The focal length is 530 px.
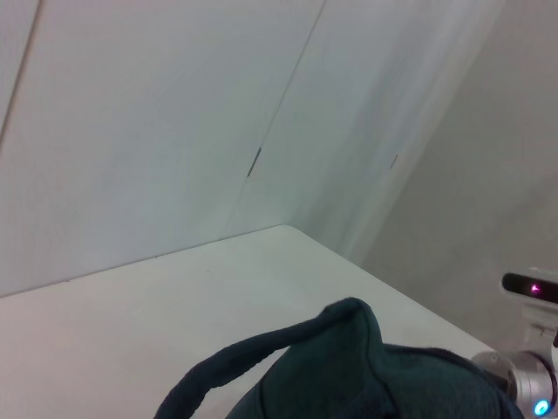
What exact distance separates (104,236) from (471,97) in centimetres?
132.9

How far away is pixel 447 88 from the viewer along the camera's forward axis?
56.13 inches

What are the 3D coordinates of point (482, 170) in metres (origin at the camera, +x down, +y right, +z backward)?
(-0.121, 0.608, -1.558)

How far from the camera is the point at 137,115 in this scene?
465 mm

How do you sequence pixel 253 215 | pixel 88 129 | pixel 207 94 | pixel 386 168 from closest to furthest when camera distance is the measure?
pixel 88 129
pixel 207 94
pixel 253 215
pixel 386 168

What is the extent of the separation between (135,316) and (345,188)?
2.286ft

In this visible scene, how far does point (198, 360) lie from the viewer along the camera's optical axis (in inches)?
19.64

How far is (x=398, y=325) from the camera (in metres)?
0.77

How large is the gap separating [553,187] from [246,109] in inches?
46.36

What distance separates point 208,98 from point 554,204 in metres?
1.26

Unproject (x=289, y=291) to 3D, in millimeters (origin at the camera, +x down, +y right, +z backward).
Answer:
(106, 22, -715)

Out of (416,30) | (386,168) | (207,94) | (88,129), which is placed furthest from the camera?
(386,168)

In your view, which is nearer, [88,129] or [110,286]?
[88,129]

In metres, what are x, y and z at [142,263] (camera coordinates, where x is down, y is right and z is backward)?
(0.058, -0.148, -0.601)

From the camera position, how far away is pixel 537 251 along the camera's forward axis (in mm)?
1506

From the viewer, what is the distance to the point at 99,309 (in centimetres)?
49.7

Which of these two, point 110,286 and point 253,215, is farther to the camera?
point 253,215

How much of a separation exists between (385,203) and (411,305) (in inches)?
29.13

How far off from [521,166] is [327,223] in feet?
2.28

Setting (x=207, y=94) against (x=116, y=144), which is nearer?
(x=116, y=144)

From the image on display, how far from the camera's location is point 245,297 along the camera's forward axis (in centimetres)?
64.6

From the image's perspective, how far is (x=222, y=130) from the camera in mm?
594

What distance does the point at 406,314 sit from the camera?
819 mm
